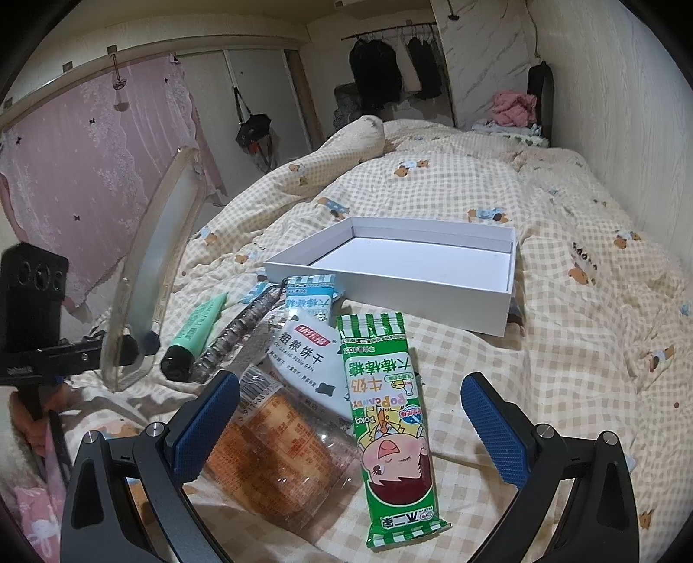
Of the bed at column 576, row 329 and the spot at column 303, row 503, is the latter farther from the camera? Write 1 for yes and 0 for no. 0
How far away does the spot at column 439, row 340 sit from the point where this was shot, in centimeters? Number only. 19
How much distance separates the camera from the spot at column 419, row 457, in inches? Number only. 4
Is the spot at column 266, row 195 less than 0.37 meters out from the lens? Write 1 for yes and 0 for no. 0
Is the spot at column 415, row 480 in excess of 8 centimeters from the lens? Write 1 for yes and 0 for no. 1
